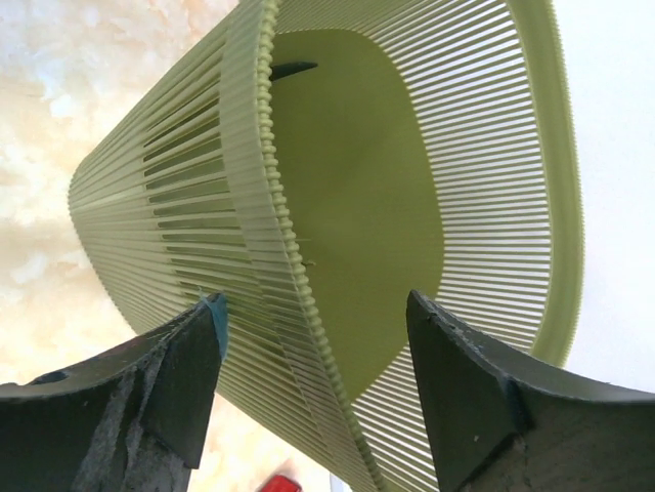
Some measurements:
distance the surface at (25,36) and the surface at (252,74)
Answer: Estimated: 32.2 centimetres.
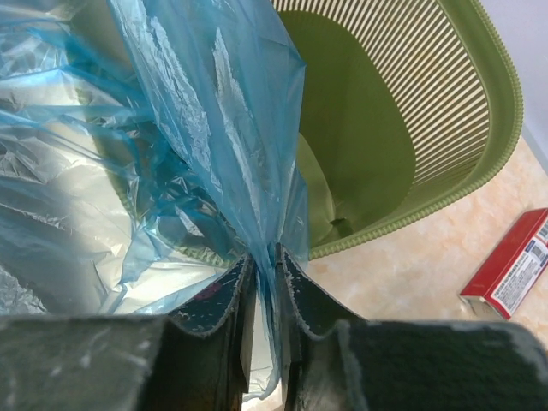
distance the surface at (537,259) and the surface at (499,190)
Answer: Estimated: 12.5 centimetres.
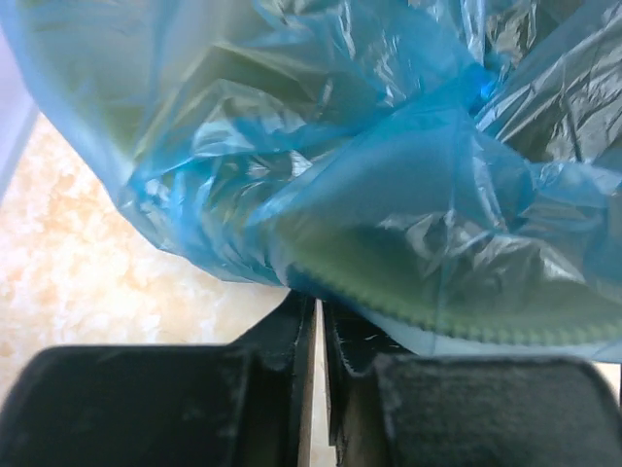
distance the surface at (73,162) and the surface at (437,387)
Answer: Estimated: 55.6 centimetres.
